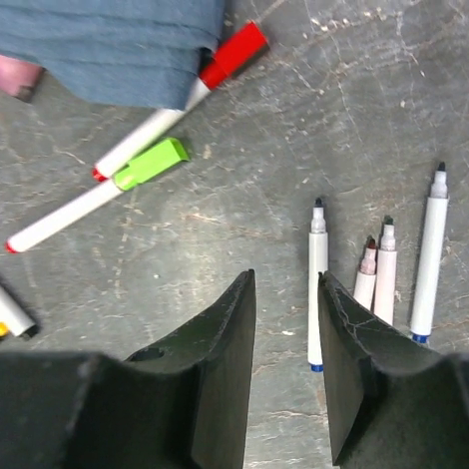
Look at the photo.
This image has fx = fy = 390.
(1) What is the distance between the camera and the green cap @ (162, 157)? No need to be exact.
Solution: Roughly 7 inches.
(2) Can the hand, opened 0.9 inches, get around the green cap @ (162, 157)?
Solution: yes
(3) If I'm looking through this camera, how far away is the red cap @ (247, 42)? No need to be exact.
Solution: 7 inches from the camera.
